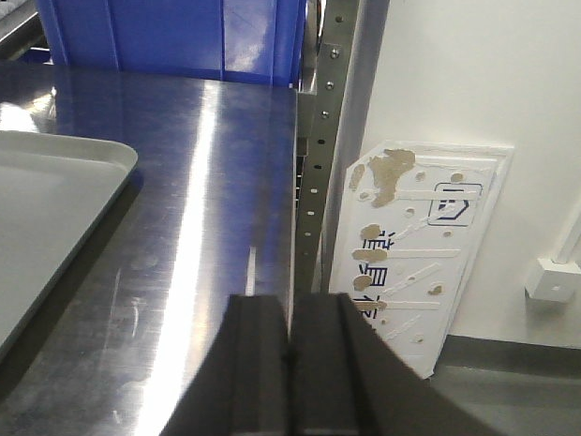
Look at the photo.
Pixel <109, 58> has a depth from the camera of 23.2 in.
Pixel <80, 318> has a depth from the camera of 10.0 in.
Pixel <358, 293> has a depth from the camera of 39.3 in.
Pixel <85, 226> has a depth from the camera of 12.4 in.
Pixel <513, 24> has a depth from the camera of 29.3 in.
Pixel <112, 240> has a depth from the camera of 12.1 in.
